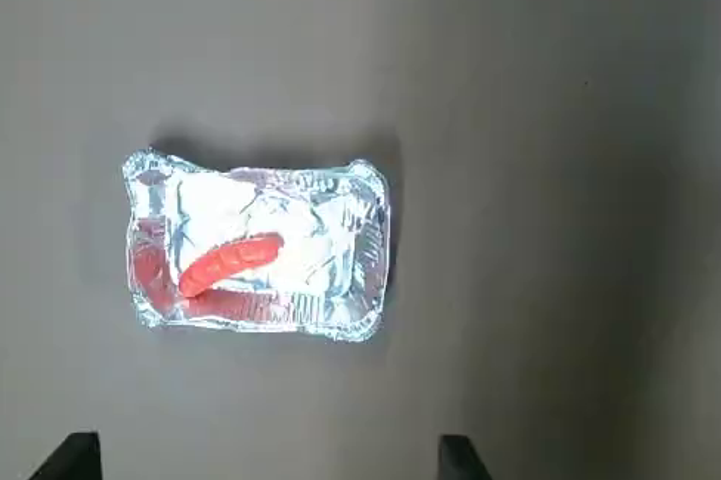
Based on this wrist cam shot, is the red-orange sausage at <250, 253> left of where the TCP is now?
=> Yes.
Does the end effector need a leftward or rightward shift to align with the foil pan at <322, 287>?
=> right
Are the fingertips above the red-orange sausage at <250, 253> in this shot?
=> No.
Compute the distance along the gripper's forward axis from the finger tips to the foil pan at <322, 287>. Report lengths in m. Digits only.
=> 0.373
